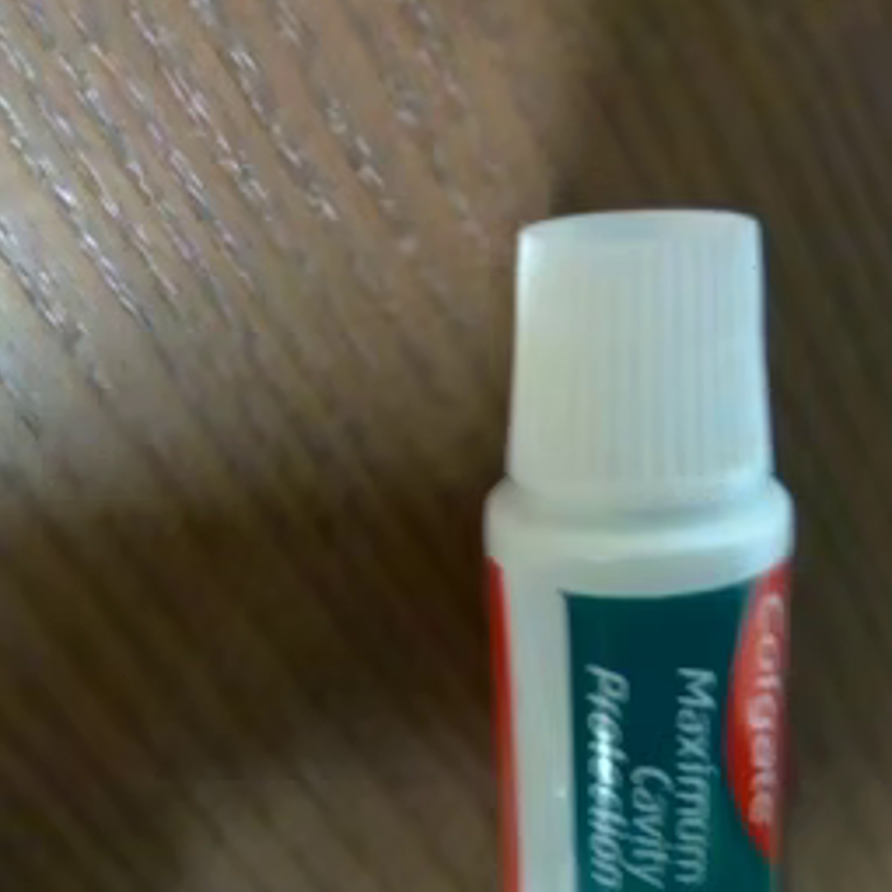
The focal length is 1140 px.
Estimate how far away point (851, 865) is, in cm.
11.4
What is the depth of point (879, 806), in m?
0.11
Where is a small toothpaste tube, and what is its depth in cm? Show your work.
Location: (638, 508)
Endpoints: (498, 676), (781, 676)
Size in pixels = 781 - 498 = 283 px
True size ≈ 2.1 cm
Distance from the camera = focal length * true size / size in pixels = 1140 * 2.1 / 283 = 8.5 cm
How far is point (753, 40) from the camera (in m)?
0.09
